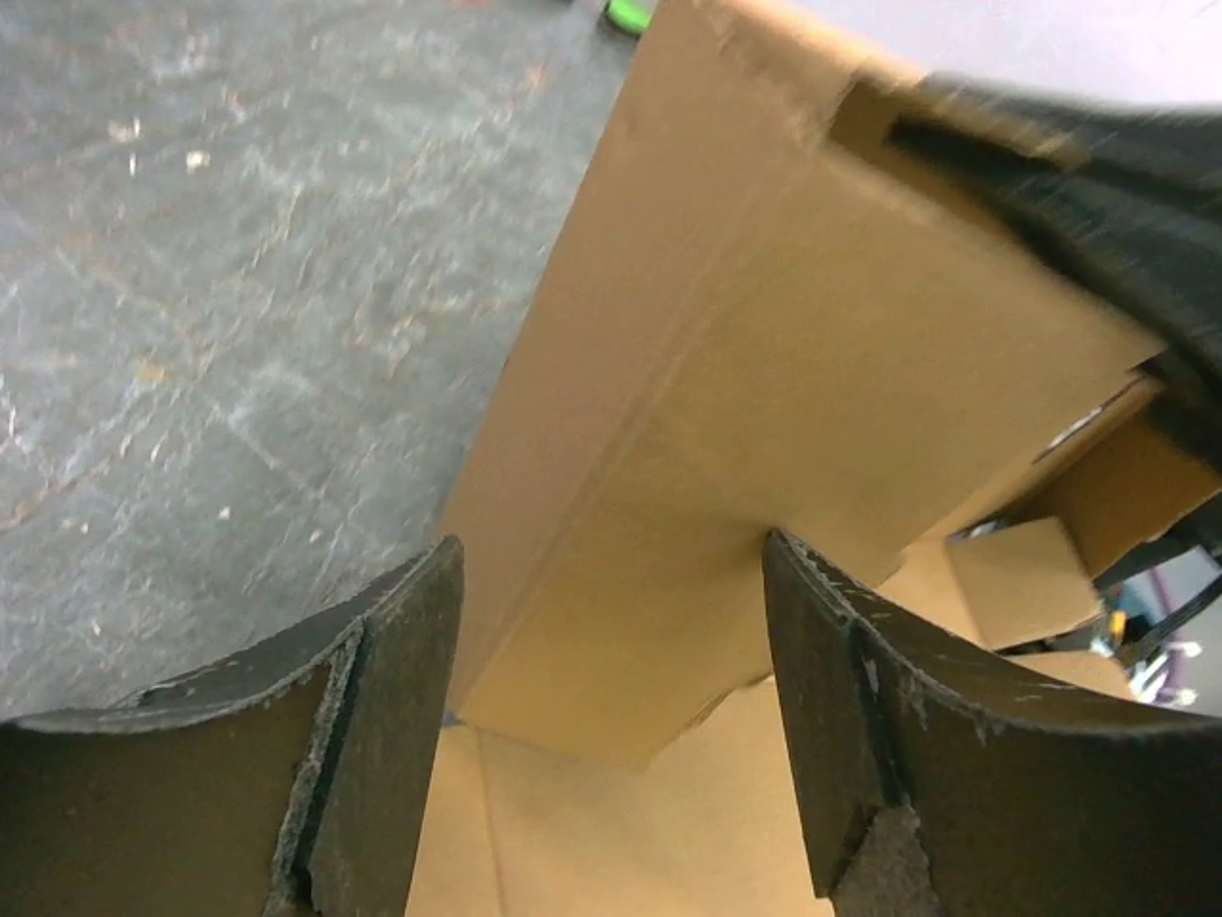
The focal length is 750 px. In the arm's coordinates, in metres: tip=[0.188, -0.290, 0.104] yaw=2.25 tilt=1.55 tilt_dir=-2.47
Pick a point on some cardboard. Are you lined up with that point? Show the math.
Cardboard: at (531, 831)
Where the gripper would land, going straight down: (613, 554)
Gap right in the image: about 0.026 m (as if seen from straight overhead; perspective puts the point's pixel left of the landing spot)
Gap up in the image: about -0.029 m
Image right, in the arm's axes = (cos(yaw), sin(yaw)) = (cos(2.25), sin(2.25)) = (-0.628, 0.778)
Image up, in the arm's axes = (-sin(yaw), cos(yaw)) = (-0.778, -0.628)
Move = gap right * image right + gap up * image up = 0.026 * (-0.628, 0.778) + (-0.029) * (-0.778, -0.628) = (0.006, 0.038) m
New position = tip + move = (0.188, -0.290) + (0.006, 0.038) = (0.194, -0.252) m
Length of the move = sqrt(0.006^2 + 0.038^2) = 0.038 m
Lined up (within 0.02 m)? 0.038 >= 0.02, so no
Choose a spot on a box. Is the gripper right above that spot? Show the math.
Box: at (783, 333)
Where the gripper would land, going straight down: (613, 554)
Gap right in the image: about 0.001 m
Gap up in the image: about 0.011 m
Image right, in the arm's axes = (cos(yaw), sin(yaw)) = (cos(2.25), sin(2.25)) = (-0.628, 0.778)
Image up, in the arm's axes = (-sin(yaw), cos(yaw)) = (-0.778, -0.628)
Move = gap right * image right + gap up * image up = 0.001 * (-0.628, 0.778) + 0.011 * (-0.778, -0.628) = (-0.009, -0.006) m
New position = tip + move = (0.188, -0.290) + (-0.009, -0.006) = (0.179, -0.296) m
Length of the move = sqrt((-0.009)^2 + (-0.006)^2) = 0.011 m
Lined up (within 0.02 m)? 0.011 < 0.02, so yes
